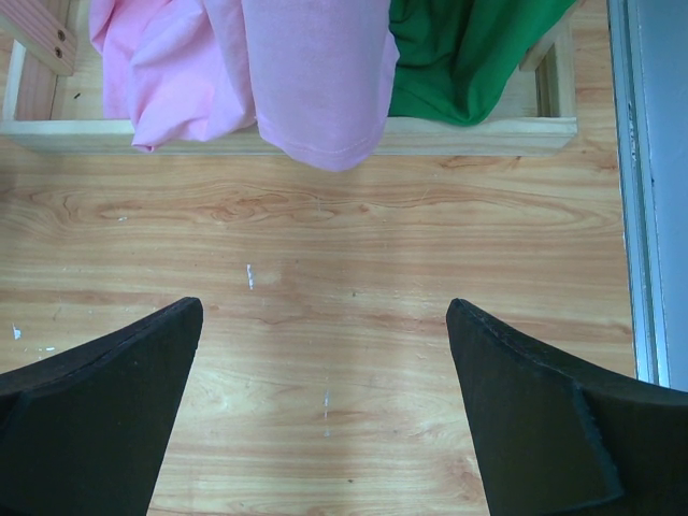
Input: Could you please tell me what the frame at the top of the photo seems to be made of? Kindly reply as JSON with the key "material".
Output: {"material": "wood"}
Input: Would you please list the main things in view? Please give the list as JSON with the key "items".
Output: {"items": ["pink cloth", "green cloth", "pale frame", "wood-patterned surface", "bluish-grey strip along the right edge", "two dark gripper fingers"]}
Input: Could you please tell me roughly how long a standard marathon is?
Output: A standard marathon is about 42.2 kilometres long.
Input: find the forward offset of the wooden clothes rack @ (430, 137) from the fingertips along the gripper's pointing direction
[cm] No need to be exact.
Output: approximately 26 centimeters
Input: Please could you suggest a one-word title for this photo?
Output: Laundry
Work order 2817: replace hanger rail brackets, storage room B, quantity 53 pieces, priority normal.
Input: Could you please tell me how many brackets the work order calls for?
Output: 53 pieces
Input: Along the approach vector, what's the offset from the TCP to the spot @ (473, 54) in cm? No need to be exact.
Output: approximately 27 centimeters
